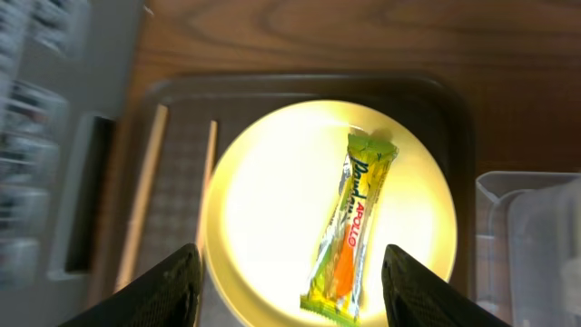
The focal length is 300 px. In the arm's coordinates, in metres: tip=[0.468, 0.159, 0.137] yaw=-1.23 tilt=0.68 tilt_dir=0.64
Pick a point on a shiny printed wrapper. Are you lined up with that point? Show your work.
Shiny printed wrapper: pixel (331, 292)
Spot straight below the gripper: (328, 245)
Offset right in the image: about 0.002 m
Offset up in the image: about -0.033 m
Image right, in the arm's axes = (cos(yaw), sin(yaw)) = (cos(-1.23), sin(-1.23)) = (0.334, -0.942)
Image up, in the arm's axes = (-sin(yaw), cos(yaw)) = (0.942, 0.334)
Move = offset right * image right + offset up * image up = 0.002 * (0.334, -0.942) + (-0.033) * (0.942, 0.334) = (-0.030, -0.013) m
New position = tip + move = (0.468, 0.159) + (-0.030, -0.013) = (0.438, 0.146) m
Length of the move = sqrt((-0.030)^2 + (-0.013)^2) = 0.033 m
Lined up (within 0.02 m)? 0.033 >= 0.02, so no
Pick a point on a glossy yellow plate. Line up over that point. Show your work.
Glossy yellow plate: pixel (270, 195)
Spot straight below the gripper: (328, 245)
Offset right in the image: about -0.047 m
Offset up in the image: about 0.038 m
Image right, in the arm's axes = (cos(yaw), sin(yaw)) = (cos(-1.23), sin(-1.23)) = (0.334, -0.942)
Image up, in the arm's axes = (-sin(yaw), cos(yaw)) = (0.942, 0.334)
Move = offset right * image right + offset up * image up = -0.047 * (0.334, -0.942) + 0.038 * (0.942, 0.334) = (0.020, 0.057) m
New position = tip + move = (0.468, 0.159) + (0.020, 0.057) = (0.488, 0.216) m
Length of the move = sqrt(0.020^2 + 0.057^2) = 0.060 m
Lined up to begin with (within 0.02 m)? 0.060 >= 0.02, so no
